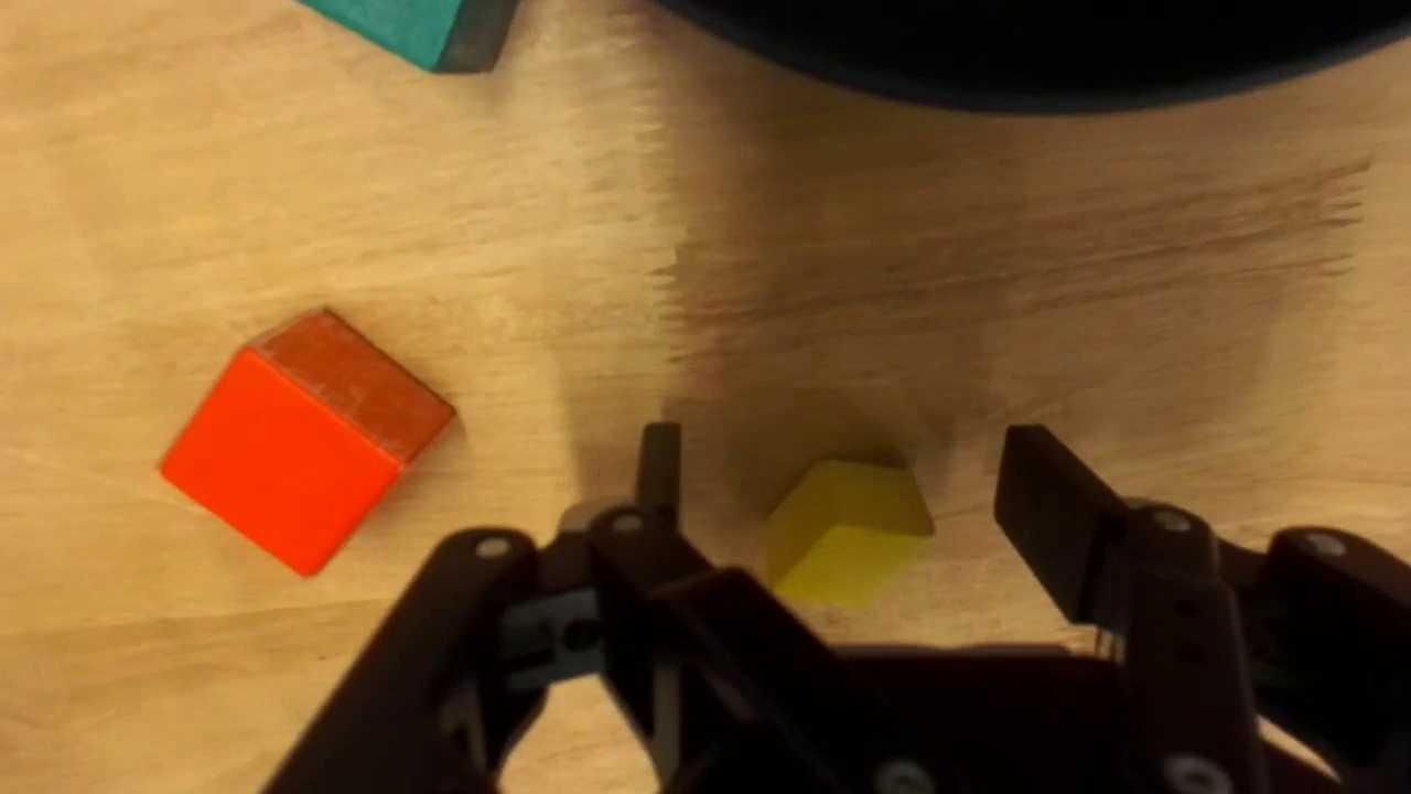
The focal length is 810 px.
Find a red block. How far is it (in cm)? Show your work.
Position in the image: (299, 440)
Edge pixels: (233, 528), (375, 346)
Size in pixels = √((375 - 233)² + (528 - 346)²) = 231 px
Physical size ≈ 4.5 cm
Depth = focal length · physical size / size in pixels = 810 · 4.5 / 231 = 15.8 cm
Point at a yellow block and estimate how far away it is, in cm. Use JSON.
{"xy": [849, 535], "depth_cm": 15.3}
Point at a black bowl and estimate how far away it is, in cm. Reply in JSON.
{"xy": [1024, 97], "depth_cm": 8.8}
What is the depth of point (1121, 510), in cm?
12.9
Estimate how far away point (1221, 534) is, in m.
0.180
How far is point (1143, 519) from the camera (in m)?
0.124
